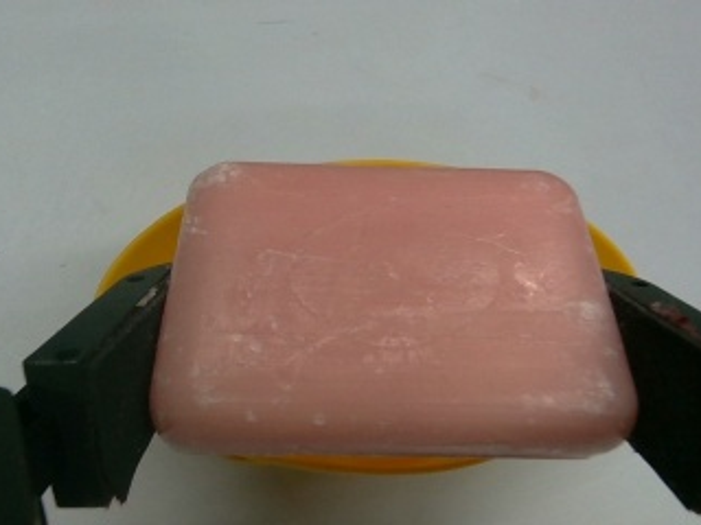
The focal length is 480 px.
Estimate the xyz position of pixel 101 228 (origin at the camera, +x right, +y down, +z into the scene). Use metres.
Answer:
(-0.092, -0.012, 0.171)

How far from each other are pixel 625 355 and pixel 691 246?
0.513ft

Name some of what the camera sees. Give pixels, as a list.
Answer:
- yellow soap dish (130, 257)

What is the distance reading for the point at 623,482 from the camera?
0.494 ft

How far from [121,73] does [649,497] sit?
25.8 cm

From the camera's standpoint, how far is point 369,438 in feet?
0.221

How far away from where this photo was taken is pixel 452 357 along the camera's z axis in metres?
0.071

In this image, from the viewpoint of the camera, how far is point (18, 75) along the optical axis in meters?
0.201

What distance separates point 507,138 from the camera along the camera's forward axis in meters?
0.216

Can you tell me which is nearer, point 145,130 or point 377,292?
point 377,292

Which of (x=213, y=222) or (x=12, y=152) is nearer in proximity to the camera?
(x=213, y=222)

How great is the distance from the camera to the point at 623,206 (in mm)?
205

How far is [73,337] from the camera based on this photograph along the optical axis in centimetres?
6.5

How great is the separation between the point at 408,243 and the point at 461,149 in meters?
0.143

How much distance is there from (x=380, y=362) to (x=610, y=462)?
124 mm

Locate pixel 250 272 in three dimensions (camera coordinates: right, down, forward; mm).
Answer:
(-16, 2, 76)

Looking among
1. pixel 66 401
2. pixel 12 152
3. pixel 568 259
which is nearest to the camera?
pixel 66 401

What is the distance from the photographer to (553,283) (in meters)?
0.079
